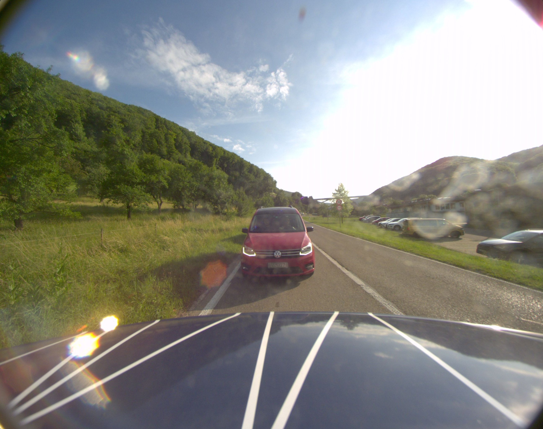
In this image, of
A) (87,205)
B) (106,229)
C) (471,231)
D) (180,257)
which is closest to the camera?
(180,257)

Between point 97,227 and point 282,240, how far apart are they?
15.9m

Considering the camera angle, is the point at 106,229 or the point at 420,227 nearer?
the point at 106,229

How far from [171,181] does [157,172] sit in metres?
2.09

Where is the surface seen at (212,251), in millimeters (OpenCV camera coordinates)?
(-2503, 1462, 7896)

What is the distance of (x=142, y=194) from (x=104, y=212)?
20.5 ft

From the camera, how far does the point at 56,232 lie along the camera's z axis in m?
12.5

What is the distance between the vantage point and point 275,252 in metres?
4.11

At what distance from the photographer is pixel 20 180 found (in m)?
8.00

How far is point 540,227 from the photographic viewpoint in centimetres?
2044

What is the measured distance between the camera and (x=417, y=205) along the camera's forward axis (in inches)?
2198

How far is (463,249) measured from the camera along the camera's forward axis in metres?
13.9

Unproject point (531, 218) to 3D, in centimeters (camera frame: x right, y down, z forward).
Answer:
(2586, 21, 1904)

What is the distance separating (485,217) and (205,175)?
3839 cm

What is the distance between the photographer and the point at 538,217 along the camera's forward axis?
19070 mm

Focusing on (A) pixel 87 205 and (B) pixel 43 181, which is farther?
(A) pixel 87 205

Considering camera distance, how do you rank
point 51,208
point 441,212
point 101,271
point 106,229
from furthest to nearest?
point 441,212 → point 106,229 → point 51,208 → point 101,271

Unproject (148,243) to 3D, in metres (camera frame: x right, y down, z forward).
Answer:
(-6.27, 1.37, 9.60)

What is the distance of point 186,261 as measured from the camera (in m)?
6.18

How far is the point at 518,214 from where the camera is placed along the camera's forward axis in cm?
2028

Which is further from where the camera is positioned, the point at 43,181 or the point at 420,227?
the point at 420,227

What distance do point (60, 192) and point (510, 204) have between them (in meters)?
45.4

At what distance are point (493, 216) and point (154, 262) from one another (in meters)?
37.0
